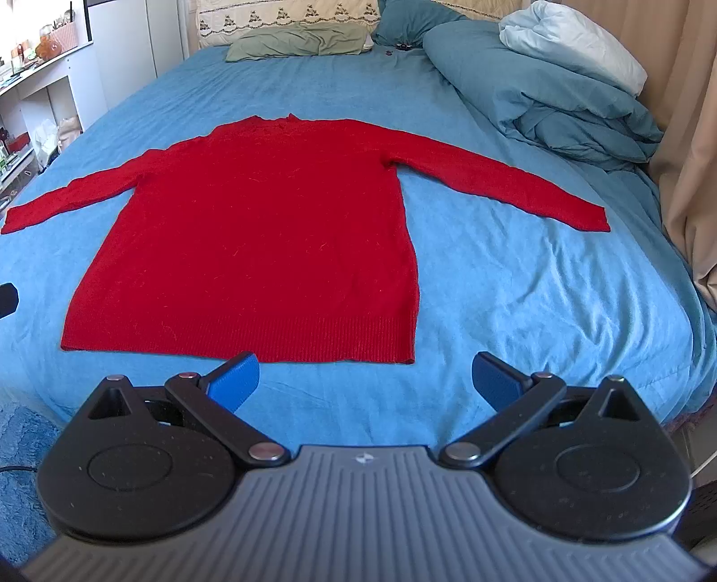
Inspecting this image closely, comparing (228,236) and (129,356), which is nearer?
(129,356)

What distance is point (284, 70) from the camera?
1075mm

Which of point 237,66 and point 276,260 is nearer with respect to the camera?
point 276,260

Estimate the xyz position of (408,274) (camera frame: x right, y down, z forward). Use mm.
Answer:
(48, -15, 385)

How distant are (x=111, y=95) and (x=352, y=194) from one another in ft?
5.03

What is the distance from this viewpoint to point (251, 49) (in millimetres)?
1131

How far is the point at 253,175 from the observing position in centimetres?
52.3

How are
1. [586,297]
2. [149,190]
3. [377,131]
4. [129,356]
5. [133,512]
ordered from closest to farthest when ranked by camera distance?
[133,512] → [129,356] → [586,297] → [149,190] → [377,131]

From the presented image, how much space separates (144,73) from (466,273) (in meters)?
2.07

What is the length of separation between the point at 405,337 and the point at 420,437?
102 millimetres

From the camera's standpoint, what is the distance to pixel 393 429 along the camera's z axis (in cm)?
27.2

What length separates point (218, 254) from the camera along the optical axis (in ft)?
1.30

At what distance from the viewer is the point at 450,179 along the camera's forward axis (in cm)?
53.5

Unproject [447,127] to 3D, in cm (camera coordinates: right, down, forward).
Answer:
(19.2, -37.9, 71.8)

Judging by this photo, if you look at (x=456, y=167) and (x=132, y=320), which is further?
(x=456, y=167)

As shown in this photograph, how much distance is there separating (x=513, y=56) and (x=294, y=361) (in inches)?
35.01

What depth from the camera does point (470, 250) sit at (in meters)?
0.43

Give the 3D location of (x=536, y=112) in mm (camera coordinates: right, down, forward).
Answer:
(404, -417, 647)

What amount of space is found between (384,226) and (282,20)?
1.56 meters

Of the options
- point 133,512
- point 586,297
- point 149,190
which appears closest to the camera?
point 133,512

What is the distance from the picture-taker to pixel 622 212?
549mm

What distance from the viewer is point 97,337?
0.982 ft

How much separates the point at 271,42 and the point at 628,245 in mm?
1525
